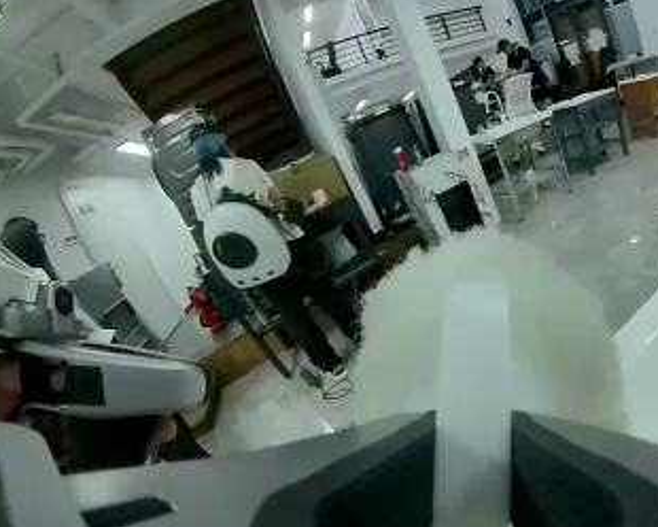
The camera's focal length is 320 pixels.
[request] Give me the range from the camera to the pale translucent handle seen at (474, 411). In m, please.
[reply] 0.086 m.
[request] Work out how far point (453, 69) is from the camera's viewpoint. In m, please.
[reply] It's roughly 6.650 m from the lens.
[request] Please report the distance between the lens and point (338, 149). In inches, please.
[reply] Somewhere near 103.0 in.
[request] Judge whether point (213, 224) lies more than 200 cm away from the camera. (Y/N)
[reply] N
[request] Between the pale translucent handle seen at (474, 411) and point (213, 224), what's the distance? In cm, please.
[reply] The distance is about 158.4 cm.
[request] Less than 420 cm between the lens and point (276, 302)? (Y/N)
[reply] Y
